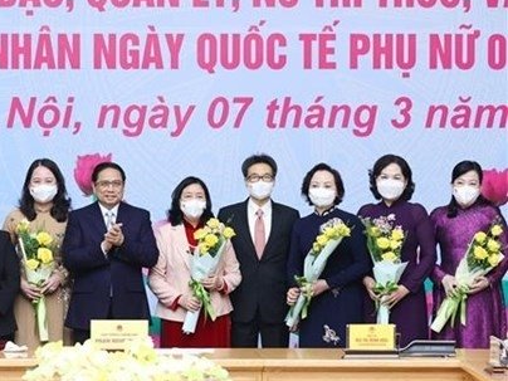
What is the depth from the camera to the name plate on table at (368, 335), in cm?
592.2
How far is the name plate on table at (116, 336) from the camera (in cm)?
554.7
